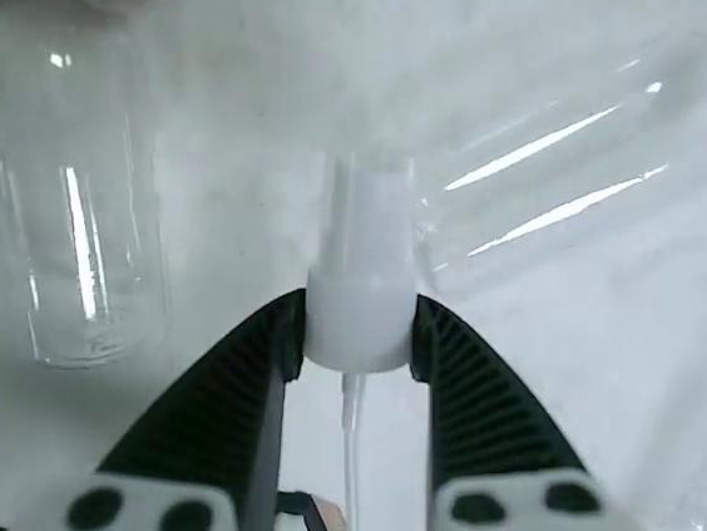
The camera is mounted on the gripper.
[INFO] Euclidean the loose bottle near (80, 191)–the tabletop near (281, 77): 7.7 centimetres.
[INFO] lens-to-loose bottle near (80, 191) distance: 18.9 centimetres.
[INFO] the tabletop near (281, 77) depth value: 17.1 centimetres.
[INFO] pixel (26, 370) observed depth: 21.6 centimetres.
[INFO] depth reading for pixel (15, 13): 16.8 centimetres.
[INFO] spatial distance pixel (26, 370) to pixel (456, 296): 16.0 centimetres.
[INFO] sensor-to-pixel (553, 497) distance: 7.7 centimetres.
[INFO] pixel (406, 519) range from camera: 23.6 centimetres.
